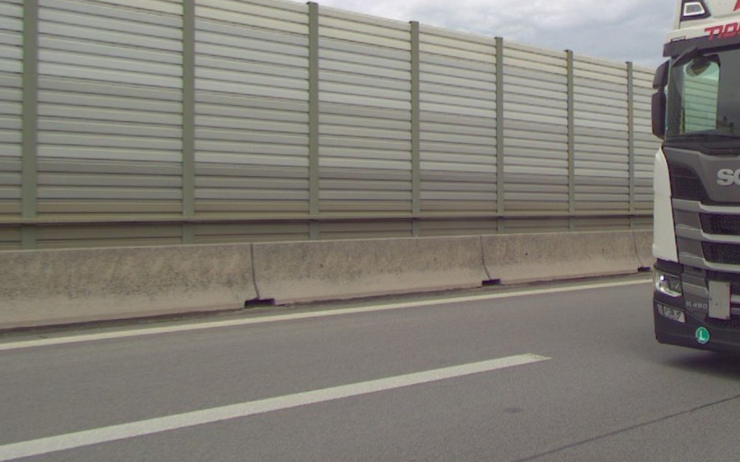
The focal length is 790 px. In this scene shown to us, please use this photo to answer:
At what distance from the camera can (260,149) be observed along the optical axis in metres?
12.0

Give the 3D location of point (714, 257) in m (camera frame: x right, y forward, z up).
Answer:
(3.02, 6.70, -0.23)

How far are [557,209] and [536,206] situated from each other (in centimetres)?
59

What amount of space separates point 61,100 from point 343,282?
425 centimetres

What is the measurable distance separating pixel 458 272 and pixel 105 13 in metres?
6.08

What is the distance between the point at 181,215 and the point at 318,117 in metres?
2.66

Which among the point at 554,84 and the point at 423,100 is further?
the point at 554,84

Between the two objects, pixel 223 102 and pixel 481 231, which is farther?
pixel 481 231

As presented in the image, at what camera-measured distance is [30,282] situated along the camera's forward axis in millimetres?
9049

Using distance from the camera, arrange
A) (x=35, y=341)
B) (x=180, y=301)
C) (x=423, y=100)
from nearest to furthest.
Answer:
1. (x=35, y=341)
2. (x=180, y=301)
3. (x=423, y=100)

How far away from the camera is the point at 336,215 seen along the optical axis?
1260cm

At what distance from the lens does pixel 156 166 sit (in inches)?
440

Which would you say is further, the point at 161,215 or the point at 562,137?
the point at 562,137

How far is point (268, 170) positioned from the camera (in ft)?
39.7

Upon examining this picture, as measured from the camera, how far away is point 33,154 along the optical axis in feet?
33.8

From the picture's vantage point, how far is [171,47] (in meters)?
11.3

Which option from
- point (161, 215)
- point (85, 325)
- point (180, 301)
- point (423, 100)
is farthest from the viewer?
point (423, 100)

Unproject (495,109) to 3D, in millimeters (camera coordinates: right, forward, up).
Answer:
(2355, 14643, 2189)

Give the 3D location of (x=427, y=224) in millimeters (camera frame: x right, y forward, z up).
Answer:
(1016, 13786, 109)

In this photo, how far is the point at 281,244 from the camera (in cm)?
1075

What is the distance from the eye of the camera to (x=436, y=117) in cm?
1390

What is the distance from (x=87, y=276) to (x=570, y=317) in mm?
5604

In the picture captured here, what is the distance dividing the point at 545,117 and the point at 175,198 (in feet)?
24.8
